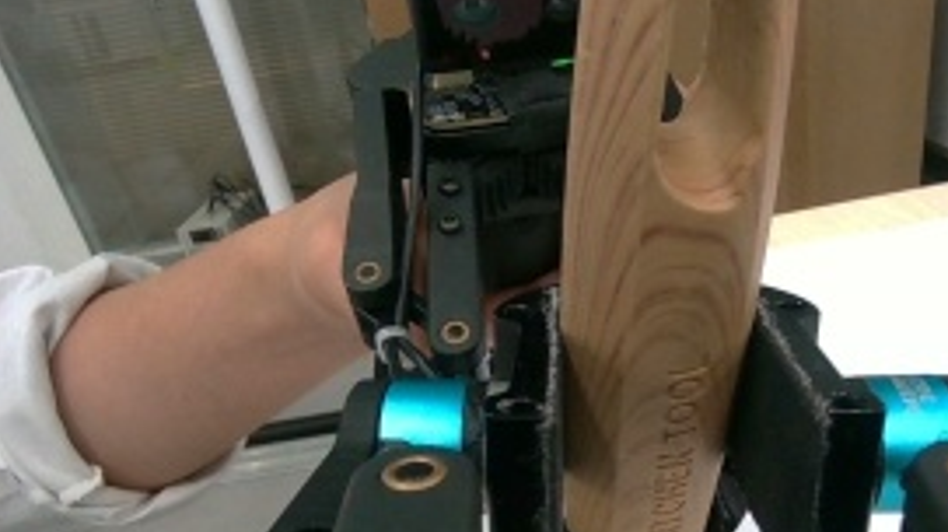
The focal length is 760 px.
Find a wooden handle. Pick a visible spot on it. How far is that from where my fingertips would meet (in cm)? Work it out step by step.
Where the fingertips would meet: at (631, 365), depth ≈ 11.2 cm
Wooden handle: at (669, 187), depth ≈ 8.0 cm
Ahead = object depth - fingertip depth = 8.0 - 11.2 = -3.2 cm
Right of the fingertips ≈ 0.1 cm
Down from the fingertips ≈ -2.0 cm
Straight-line distance = sqrt(ahead^2 + right^2 + down^2) = sqrt((-3.2)^2 + 0.1^2 + (-2.0)^2) = 3.8 cm
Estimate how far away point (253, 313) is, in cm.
27.4
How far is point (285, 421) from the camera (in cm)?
165.3
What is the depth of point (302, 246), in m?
0.249
